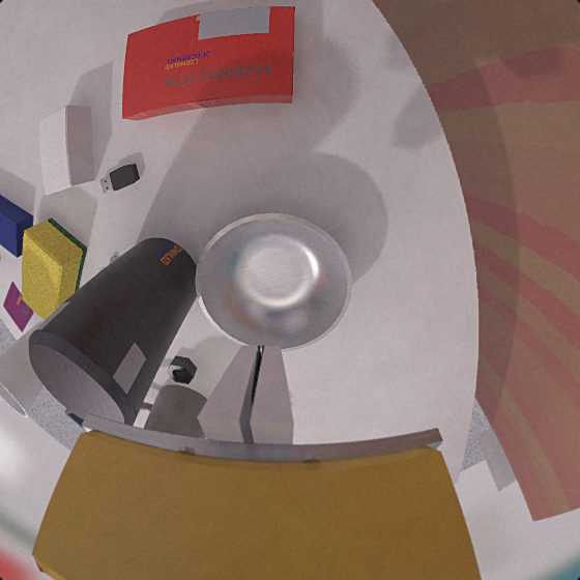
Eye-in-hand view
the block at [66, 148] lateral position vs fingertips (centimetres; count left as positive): 13.9
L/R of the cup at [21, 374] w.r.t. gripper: left
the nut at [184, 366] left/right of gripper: left
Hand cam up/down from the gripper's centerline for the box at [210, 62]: up
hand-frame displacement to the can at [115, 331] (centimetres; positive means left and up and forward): (6.3, 1.8, -0.9)
